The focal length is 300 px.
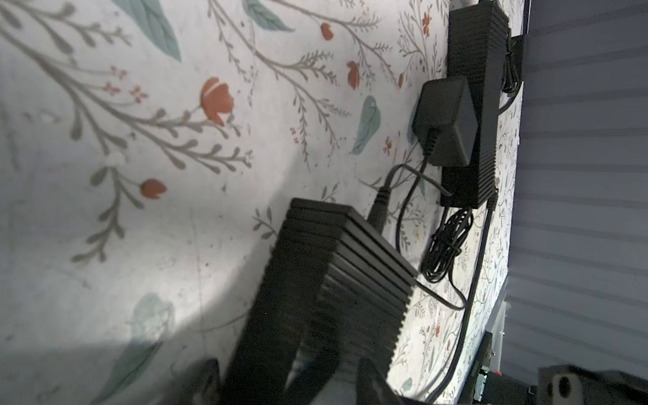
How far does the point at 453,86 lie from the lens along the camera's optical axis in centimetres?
19.9

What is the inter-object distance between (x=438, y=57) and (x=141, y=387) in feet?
0.819

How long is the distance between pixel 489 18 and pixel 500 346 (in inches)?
29.20

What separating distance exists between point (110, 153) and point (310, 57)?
3.19 inches

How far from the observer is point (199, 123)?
8.1 cm

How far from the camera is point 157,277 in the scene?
0.246 feet

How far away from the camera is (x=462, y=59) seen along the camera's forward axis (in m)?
0.239

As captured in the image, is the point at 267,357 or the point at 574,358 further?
the point at 574,358

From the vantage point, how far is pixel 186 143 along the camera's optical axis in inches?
3.07

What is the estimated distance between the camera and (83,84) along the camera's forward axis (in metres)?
0.058

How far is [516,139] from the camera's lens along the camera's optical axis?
1.879ft

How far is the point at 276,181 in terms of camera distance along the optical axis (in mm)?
108

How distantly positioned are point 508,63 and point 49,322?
0.414 metres

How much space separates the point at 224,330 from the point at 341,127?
0.093 m

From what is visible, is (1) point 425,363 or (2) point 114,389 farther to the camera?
(1) point 425,363

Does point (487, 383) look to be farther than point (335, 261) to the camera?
Yes

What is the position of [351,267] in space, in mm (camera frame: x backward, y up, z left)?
(-104, -21, -9)

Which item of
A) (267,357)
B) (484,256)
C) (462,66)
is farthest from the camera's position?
(484,256)

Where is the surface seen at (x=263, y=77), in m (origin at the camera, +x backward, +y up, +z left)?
(-0.098, 0.039, 0.021)

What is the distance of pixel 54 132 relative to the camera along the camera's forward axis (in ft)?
0.178

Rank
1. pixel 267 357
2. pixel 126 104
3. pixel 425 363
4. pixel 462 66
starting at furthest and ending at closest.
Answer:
pixel 425 363 > pixel 462 66 > pixel 267 357 > pixel 126 104

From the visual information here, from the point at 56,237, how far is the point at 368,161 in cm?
13.6

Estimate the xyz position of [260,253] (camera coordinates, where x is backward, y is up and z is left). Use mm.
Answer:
(-105, -17, 24)
